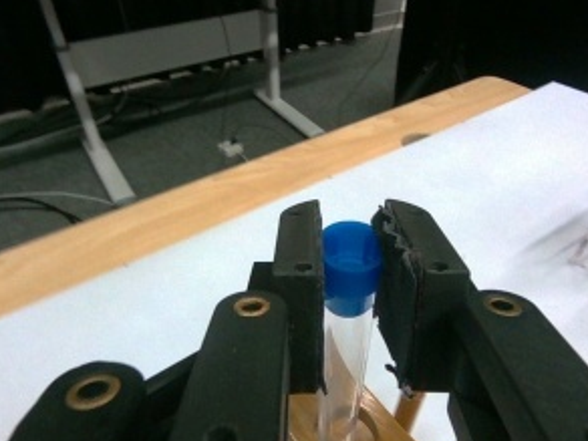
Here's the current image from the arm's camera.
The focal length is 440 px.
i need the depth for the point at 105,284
12.8 in
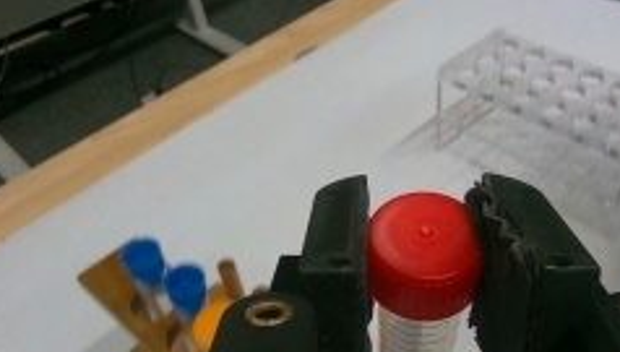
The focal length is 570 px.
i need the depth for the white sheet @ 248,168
18.6 in
